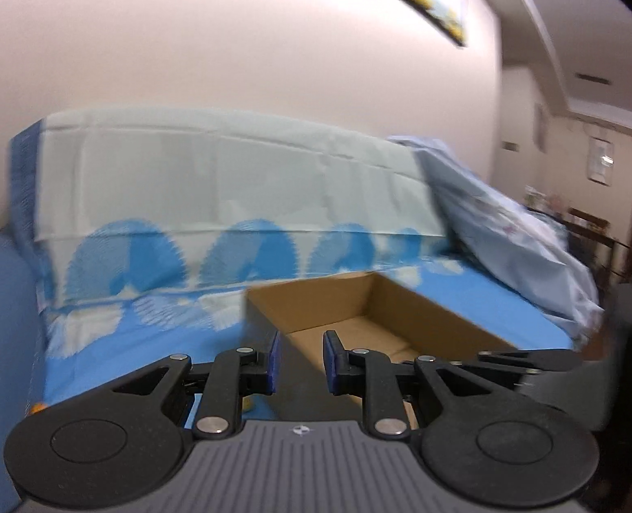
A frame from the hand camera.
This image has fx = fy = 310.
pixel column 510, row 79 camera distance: 240.4 centimeters
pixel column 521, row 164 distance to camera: 269.5 centimeters
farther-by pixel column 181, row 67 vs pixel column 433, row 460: 59.8 centimeters
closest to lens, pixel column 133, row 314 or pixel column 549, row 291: Pixel column 133, row 314
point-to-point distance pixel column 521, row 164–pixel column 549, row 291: 261.4 centimeters
